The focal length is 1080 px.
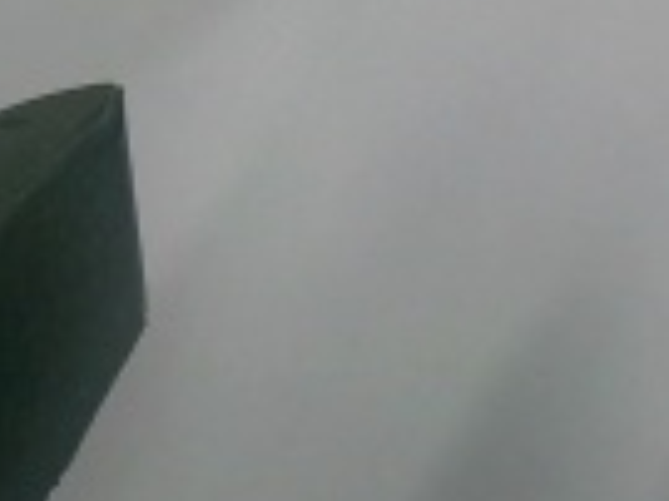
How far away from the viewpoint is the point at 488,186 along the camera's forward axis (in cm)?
15.7

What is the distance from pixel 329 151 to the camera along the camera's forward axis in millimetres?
166

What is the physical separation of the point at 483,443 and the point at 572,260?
0.029 m

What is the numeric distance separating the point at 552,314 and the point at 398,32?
0.189 ft

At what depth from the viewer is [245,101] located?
17.4cm

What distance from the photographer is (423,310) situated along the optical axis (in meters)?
0.149

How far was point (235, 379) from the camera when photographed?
15.0 cm

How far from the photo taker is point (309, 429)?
14.3 cm

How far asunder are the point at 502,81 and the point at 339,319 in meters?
0.046

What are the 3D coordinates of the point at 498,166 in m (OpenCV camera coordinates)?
(0.025, -0.013, 0.158)

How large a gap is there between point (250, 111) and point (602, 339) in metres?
0.068

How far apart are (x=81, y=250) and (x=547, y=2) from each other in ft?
0.347

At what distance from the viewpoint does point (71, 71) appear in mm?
186

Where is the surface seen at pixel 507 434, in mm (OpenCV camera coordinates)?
(22, 23, 137)

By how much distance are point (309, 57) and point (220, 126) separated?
19 millimetres

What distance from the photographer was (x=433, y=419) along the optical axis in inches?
5.52

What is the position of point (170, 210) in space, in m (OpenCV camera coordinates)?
(-0.024, -0.006, 0.166)

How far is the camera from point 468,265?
0.151 metres
